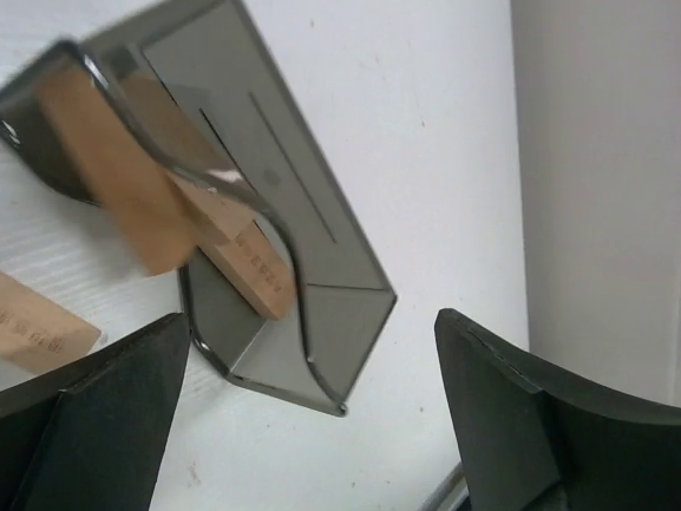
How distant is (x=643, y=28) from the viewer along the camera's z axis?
43.8 centimetres

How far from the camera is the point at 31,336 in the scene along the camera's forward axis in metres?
0.16

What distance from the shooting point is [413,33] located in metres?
0.34

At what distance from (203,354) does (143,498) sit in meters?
0.12

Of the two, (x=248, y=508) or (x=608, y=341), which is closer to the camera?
(x=248, y=508)

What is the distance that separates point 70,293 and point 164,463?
95 millimetres

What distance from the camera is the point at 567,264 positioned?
0.54 metres

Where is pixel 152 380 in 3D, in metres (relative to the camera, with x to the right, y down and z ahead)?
(-0.048, 0.032, 0.117)

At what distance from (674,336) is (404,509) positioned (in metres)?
0.34

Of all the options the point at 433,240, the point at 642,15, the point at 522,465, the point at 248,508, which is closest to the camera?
the point at 522,465

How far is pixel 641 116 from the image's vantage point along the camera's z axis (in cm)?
45.7

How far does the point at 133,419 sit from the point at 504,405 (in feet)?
0.27

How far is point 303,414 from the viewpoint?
0.939 feet

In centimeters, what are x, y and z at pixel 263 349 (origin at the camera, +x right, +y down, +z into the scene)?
(-4.2, 5.1, 25.2)

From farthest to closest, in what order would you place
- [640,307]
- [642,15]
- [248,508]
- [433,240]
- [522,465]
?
[640,307] > [642,15] > [433,240] > [248,508] > [522,465]

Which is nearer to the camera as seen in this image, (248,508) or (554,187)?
(248,508)

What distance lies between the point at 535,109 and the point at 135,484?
53.1 cm

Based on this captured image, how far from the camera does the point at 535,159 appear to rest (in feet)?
1.74

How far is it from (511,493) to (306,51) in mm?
247

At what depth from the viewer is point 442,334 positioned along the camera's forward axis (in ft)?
0.47

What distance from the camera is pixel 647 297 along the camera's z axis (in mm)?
496

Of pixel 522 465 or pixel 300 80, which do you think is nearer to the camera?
pixel 522 465

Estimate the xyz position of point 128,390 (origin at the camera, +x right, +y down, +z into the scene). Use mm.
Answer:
(-48, 30, 103)
